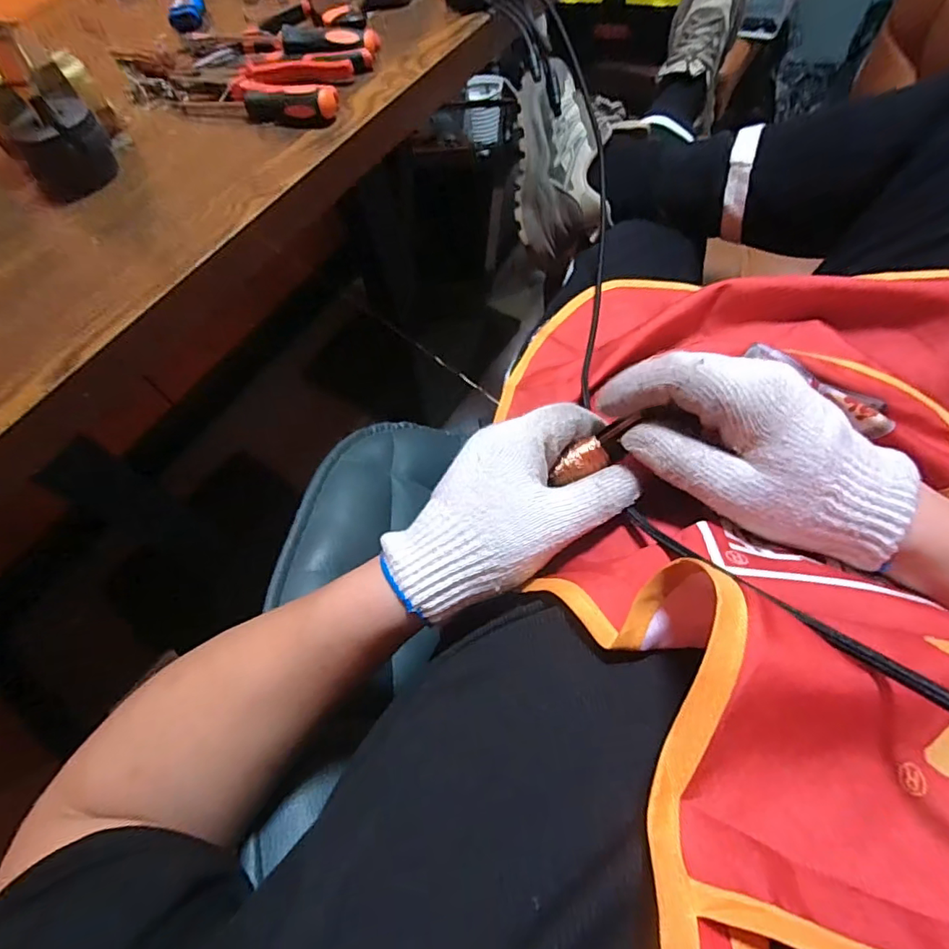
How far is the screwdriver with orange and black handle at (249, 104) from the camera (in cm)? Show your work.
Edges: (178, 104), (337, 115)
Physical size ≈ 14.9 cm
Size in pixels = √((337 − 178)² + (115 − 104)²) = 159 px
Focal length ≈ 520 px
Depth = focal length × physical size / size in pixels = 520 × 14.9 / 159 = 48.7 cm
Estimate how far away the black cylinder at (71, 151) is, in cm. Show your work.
Edges: (31, 110), (82, 199)
Physical size ≈ 9.1 cm
Size in pixels = √((82 − 31)² + (199 − 110)²) = 103 px
Depth = focal length × physical size / size in pixels = 520 × 9.1 / 103 = 45.9 cm
